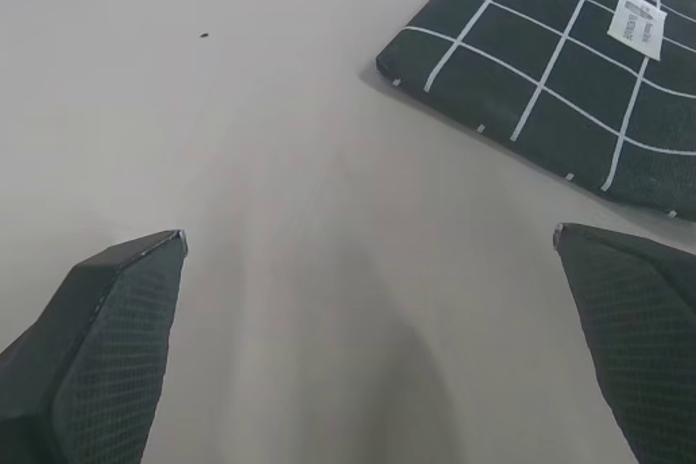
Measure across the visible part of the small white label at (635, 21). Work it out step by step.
True size: about 2.5 cm
Edges: (615, 11), (661, 36)
Apparent size = sqrt((661 - 615)^2 + (36 - 11)^2) = 52 px
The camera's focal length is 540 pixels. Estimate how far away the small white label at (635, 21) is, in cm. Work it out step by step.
Distance from the camera = focal length * true size / apparent size = 540 * 2.5 / 52 = 26.0 cm
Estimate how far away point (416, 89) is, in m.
0.191
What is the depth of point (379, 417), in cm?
11.7
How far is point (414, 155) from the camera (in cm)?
17.8
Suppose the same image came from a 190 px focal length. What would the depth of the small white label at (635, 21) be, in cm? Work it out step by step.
Distance from the camera = focal length * true size / apparent size = 190 * 2.5 / 52 = 9.1 cm
